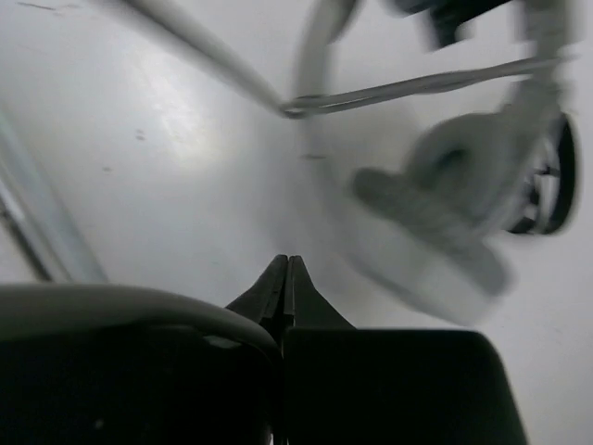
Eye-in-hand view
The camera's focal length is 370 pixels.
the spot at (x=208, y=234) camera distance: 33.6 centimetres.
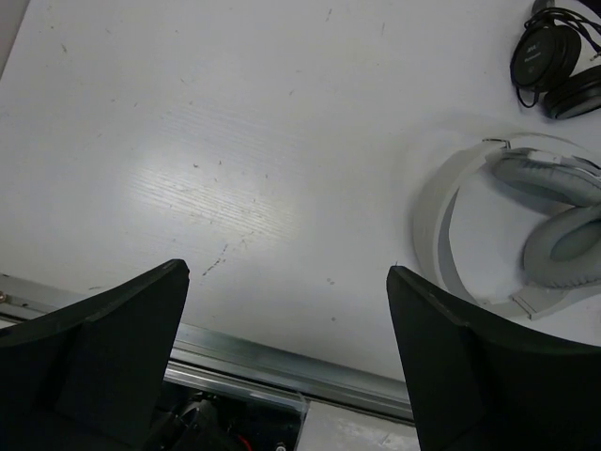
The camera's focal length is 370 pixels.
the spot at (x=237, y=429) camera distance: 37.4 centimetres.
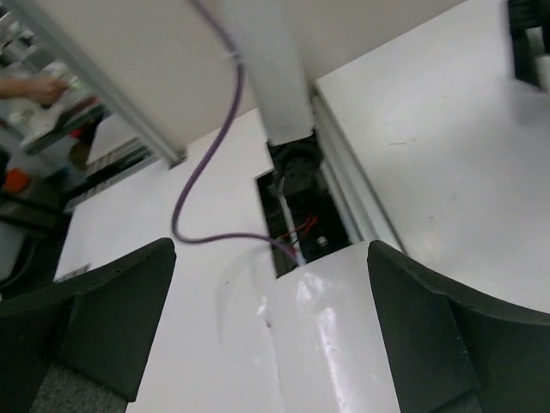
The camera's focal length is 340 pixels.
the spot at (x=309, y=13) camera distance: 60.0 centimetres.
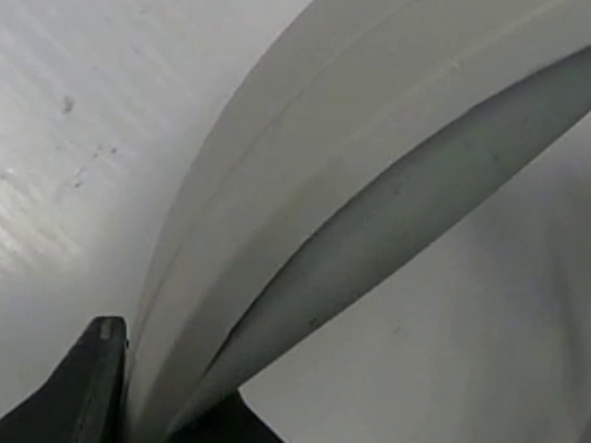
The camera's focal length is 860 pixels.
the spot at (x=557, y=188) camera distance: 21.7 centimetres.
